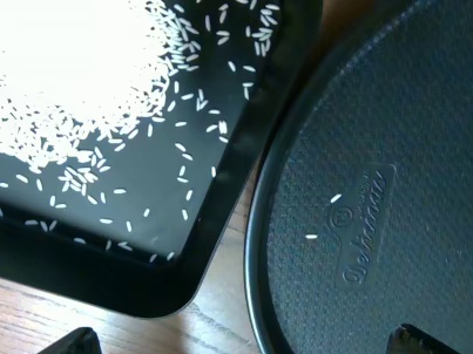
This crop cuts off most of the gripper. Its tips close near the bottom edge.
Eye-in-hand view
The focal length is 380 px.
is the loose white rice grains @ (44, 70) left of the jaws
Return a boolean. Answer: true
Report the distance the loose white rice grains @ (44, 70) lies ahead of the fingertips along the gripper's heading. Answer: roughly 0.129m
